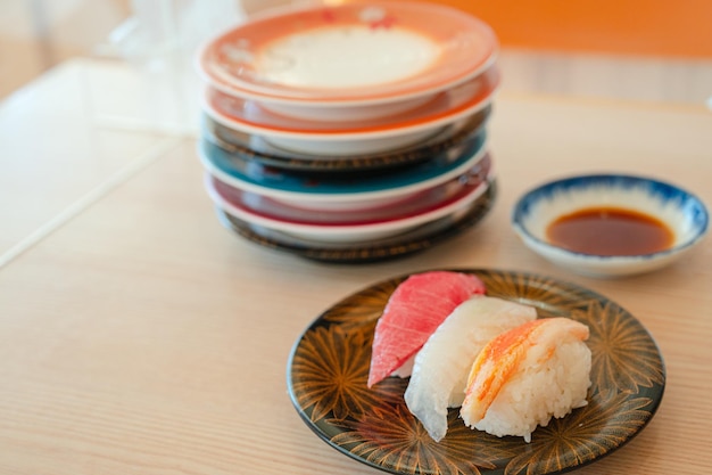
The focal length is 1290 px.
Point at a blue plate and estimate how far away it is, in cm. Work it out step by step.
Pixel: (338, 185)
Endpoints: (210, 173), (483, 155)
Apparent size = √((483 − 210)² + (173 − 155)²) = 274 px
Real size ≈ 13.5 cm
Depth = focal length × real size / apparent size = 1290 × 13.5 / 274 = 63.6 cm
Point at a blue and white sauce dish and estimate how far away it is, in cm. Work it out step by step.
Pixel: (601, 218)
Endpoints: (512, 222), (708, 224)
Apparent size = √((708 − 512)² + (224 − 222)²) = 196 px
Real size ≈ 9.9 cm
Depth = focal length × real size / apparent size = 1290 × 9.9 / 196 = 65.2 cm
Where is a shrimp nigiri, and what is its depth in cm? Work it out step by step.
Pixel: (528, 377)
Endpoints: (465, 424), (588, 333)
Apparent size = √((588 − 465)² + (424 − 333)²) = 153 px
Real size ≈ 6.1 cm
Depth = focal length × real size / apparent size = 1290 × 6.1 / 153 = 51.4 cm
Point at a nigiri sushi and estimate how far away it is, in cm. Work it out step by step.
Pixel: (456, 357)
Endpoints: (414, 415), (499, 299)
Apparent size = √((499 − 414)² + (415 − 299)²) = 144 px
Real size ≈ 5.9 cm
Depth = focal length × real size / apparent size = 1290 × 5.9 / 144 = 52.9 cm
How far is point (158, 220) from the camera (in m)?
0.706
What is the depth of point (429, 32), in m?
0.703
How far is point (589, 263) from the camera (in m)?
0.610
